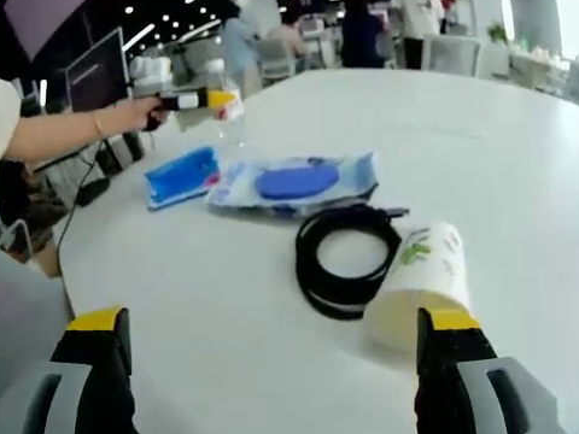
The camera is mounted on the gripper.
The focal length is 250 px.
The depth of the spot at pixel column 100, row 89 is 540 mm.
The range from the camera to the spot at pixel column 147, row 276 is 255 mm.
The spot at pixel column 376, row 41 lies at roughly 1867 mm from the camera.
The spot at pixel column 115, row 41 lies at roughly 461 mm from the camera.
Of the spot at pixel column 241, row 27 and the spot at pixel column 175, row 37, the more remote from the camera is the spot at pixel column 175, row 37.
